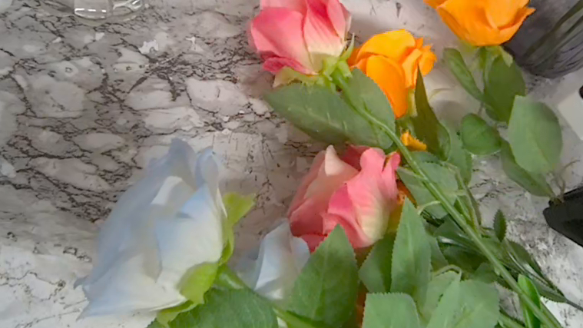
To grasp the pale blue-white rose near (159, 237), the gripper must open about 4.1 centimeters.
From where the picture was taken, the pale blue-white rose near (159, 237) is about 19.3 centimeters away.
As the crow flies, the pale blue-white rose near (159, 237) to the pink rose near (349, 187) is 10.5 centimeters.
